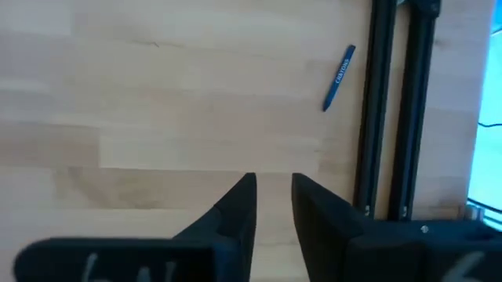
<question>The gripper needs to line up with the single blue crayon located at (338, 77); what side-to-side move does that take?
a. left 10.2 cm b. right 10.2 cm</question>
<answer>b</answer>
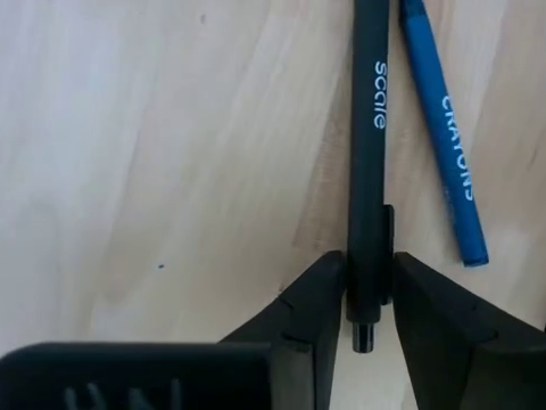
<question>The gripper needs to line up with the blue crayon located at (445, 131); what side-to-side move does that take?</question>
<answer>Right 1.8 cm</answer>
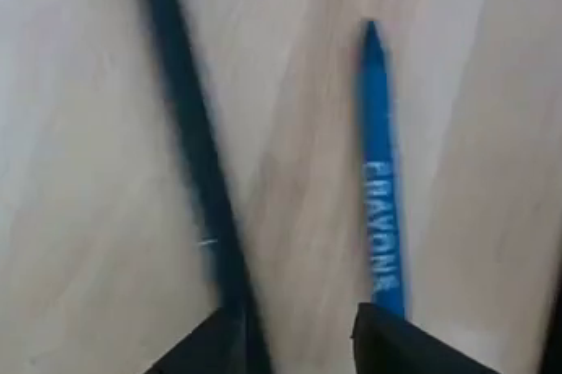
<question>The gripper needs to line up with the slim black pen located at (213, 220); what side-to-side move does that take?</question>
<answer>Left 1.8 cm</answer>
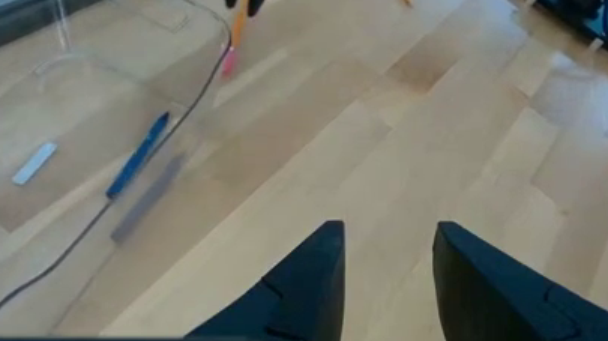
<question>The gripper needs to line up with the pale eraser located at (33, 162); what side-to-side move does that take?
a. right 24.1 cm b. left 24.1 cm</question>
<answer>b</answer>
